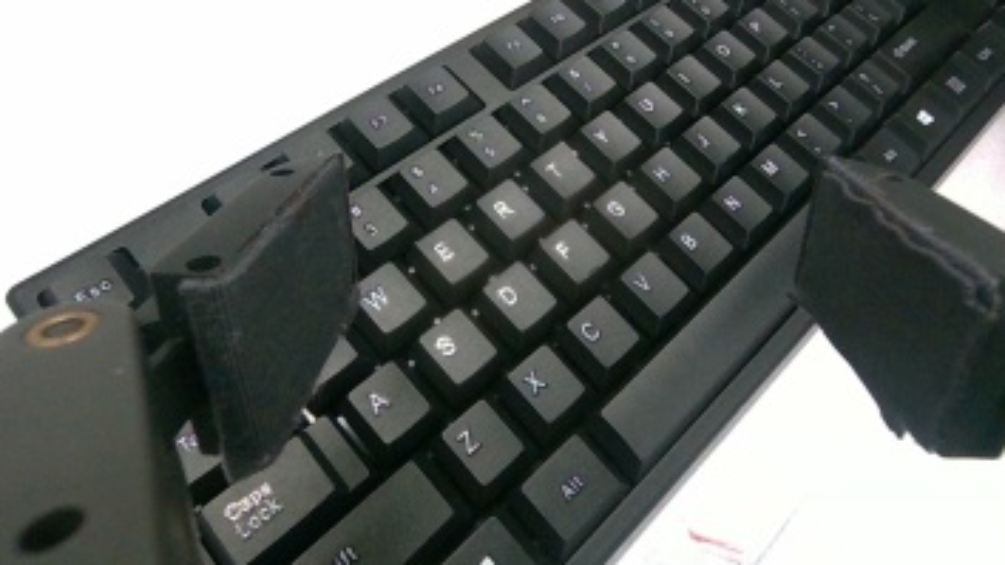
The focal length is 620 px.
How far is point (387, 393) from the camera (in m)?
0.130
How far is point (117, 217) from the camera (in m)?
0.160
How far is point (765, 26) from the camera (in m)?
0.202
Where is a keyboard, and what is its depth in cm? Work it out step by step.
Position in the image: (583, 154)
Edges: (513, 15), (734, 412)
Size in the image = sqrt((734 - 513)^2 + (412 - 15)^2) = 454 px
Real size ≈ 12.9 cm
Depth = focal length * real size / size in the image = 620 * 12.9 / 454 = 17.6 cm
